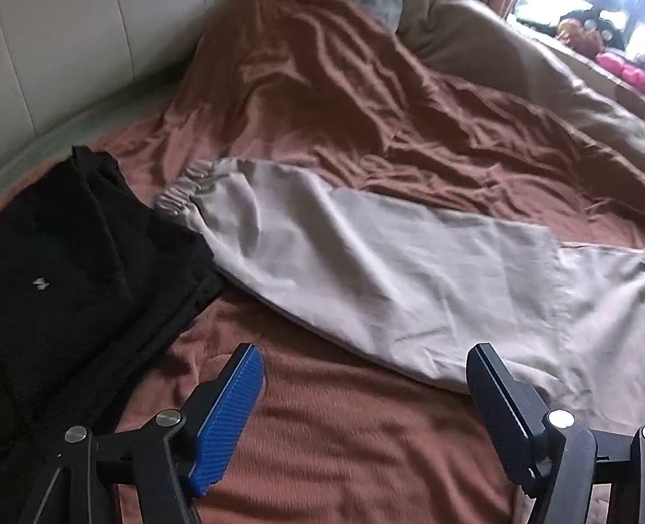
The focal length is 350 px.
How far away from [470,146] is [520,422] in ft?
1.933

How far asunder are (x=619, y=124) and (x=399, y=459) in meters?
1.062

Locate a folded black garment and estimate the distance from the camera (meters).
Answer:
[65, 271], 0.212 meters

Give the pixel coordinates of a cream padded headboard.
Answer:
(48,11)

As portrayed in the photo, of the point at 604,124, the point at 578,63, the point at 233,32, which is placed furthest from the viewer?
the point at 578,63

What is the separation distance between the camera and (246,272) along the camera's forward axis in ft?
1.045

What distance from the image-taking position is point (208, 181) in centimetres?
39.4

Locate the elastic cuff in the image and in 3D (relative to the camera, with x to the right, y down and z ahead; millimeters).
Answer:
[184, 191], at (-162, -80, 379)

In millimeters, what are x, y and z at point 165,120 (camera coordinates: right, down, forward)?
(-263, -227, 499)

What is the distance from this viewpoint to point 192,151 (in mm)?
459

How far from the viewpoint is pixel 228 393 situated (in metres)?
0.086

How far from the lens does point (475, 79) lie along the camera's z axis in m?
0.726

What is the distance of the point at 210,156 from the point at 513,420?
47.8 cm

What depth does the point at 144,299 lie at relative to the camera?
209 millimetres

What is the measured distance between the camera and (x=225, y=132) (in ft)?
1.632

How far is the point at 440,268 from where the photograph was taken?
375mm

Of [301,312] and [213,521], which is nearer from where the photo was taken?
[213,521]

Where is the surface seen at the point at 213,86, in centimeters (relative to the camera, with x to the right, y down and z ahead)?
(-19.9, -30.4, 54.0)

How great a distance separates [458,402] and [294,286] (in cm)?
17.7

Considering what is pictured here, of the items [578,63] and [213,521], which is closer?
[213,521]
